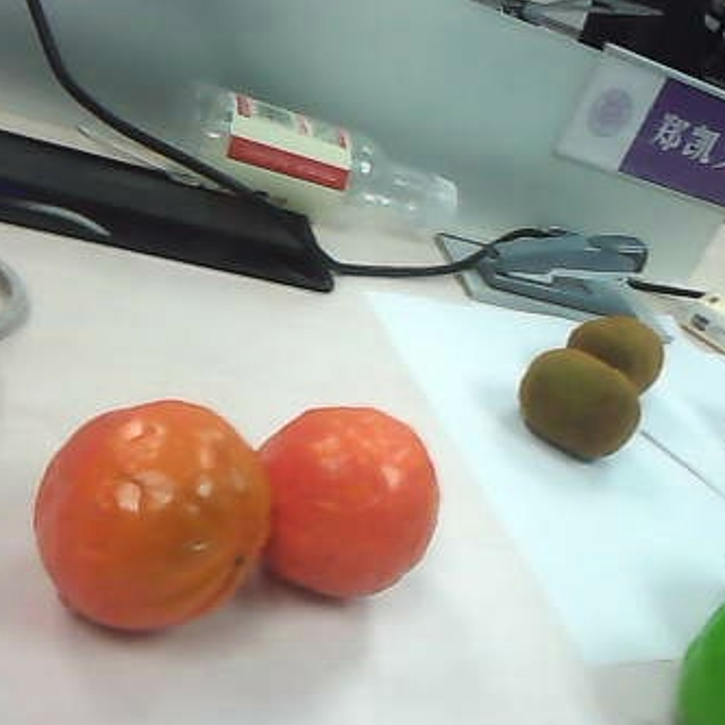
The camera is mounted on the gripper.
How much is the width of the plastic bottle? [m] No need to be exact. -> 0.06 m
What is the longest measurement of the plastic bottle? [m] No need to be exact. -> 0.20 m
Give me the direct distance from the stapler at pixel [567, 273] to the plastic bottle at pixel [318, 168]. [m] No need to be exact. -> 0.20 m
